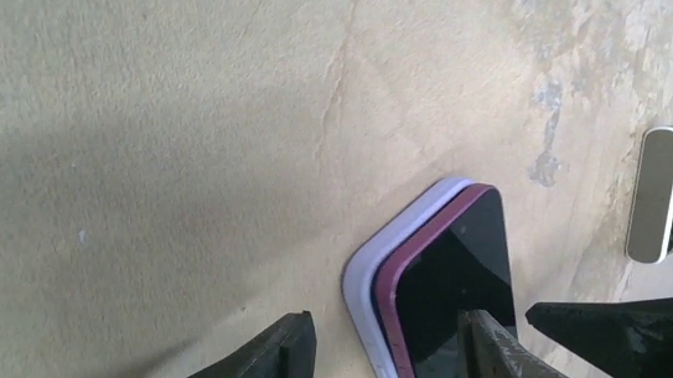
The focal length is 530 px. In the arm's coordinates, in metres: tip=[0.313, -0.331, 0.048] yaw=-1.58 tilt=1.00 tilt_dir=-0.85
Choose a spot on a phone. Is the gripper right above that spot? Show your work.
Phone: pixel (441, 276)
Where the gripper would land: (300, 290)
Gap right in the image ≈ 0.047 m
Gap up in the image ≈ -0.003 m
Image right, in the arm's axes = (cos(yaw), sin(yaw)) = (cos(-1.58), sin(-1.58)) = (-0.009, -1.000)
Image up, in the arm's axes = (-sin(yaw), cos(yaw)) = (1.000, -0.009)
Move = gap right × image right + gap up × image up = 0.047 × (-0.009, -1.000) + (-0.003) × (1.000, -0.009) = (-0.003, -0.047) m
New position = tip + move = (0.313, -0.331) + (-0.003, -0.047) = (0.310, -0.378) m
Distance to move = √((-0.003)² + (-0.047)²) = 0.047 m
Lined up (within 0.02 m)? 0.047 ≥ 0.02, so no
